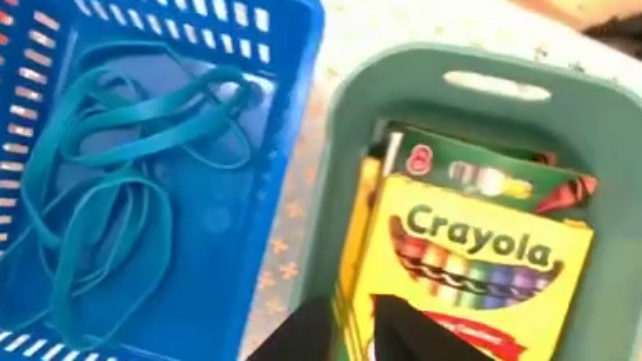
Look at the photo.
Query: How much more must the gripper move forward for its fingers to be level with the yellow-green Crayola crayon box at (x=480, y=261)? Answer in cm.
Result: approximately 10.3 centimeters
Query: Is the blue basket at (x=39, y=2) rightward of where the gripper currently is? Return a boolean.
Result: false
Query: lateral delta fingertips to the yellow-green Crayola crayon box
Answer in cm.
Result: right 6.0 centimeters
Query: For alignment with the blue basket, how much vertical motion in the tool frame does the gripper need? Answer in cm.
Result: up 6.4 centimeters
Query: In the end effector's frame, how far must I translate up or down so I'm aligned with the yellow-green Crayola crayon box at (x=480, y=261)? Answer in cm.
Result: down 3.5 centimeters
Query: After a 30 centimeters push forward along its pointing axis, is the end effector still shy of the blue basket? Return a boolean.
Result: false
